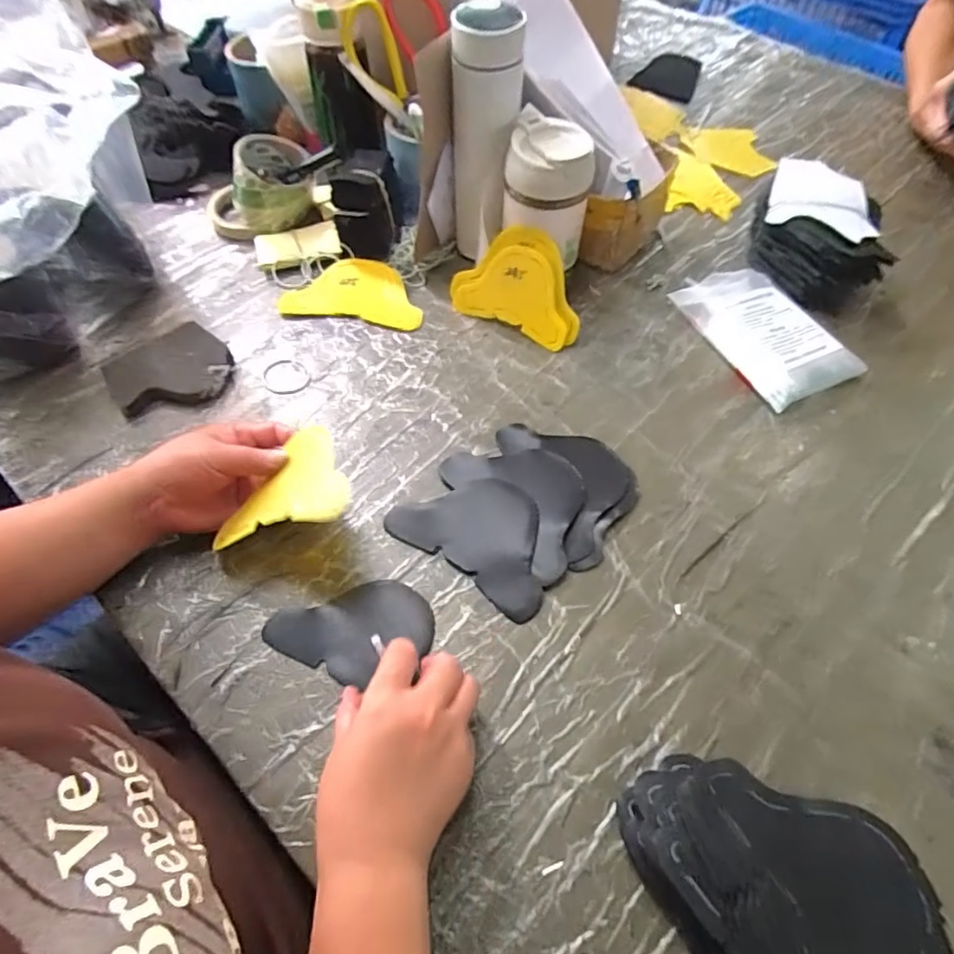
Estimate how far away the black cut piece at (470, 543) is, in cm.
47.8
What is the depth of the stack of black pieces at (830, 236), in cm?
63.1
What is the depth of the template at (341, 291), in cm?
64.2
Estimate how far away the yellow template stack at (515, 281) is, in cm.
58.5
